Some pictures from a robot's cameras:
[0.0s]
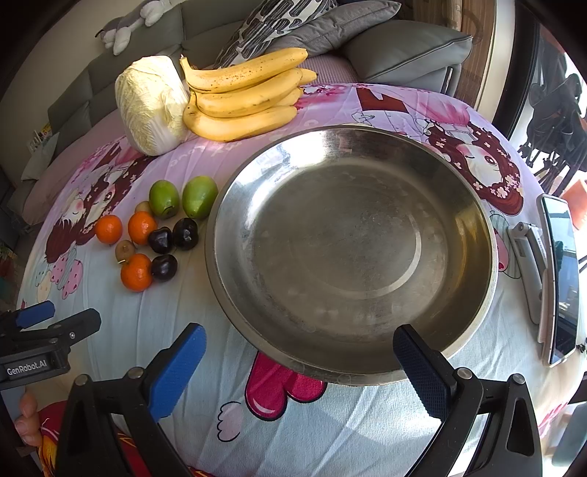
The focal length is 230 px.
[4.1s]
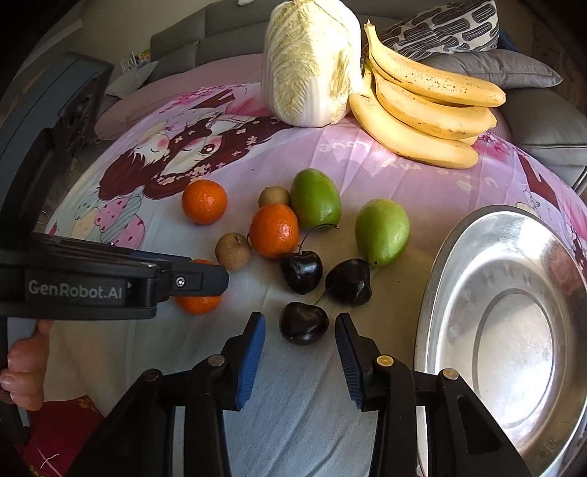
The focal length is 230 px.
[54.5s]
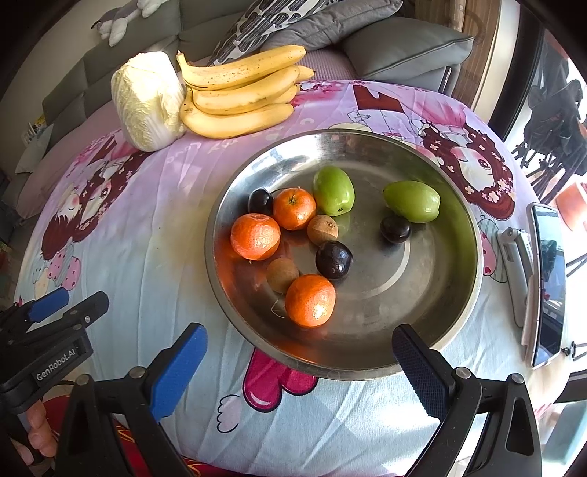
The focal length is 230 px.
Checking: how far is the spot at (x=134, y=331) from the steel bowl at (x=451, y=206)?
Estimated: 32.3 centimetres.
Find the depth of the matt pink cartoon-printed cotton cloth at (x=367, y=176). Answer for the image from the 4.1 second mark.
The matt pink cartoon-printed cotton cloth at (x=367, y=176) sits about 18.9 centimetres away.
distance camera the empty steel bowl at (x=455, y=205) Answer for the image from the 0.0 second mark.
16.7 centimetres.
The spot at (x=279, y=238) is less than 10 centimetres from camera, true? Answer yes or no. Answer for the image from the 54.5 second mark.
No.
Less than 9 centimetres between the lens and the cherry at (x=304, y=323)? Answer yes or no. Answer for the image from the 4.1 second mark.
No.
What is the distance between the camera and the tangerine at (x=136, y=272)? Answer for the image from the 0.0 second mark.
About 16.6 centimetres from the camera.
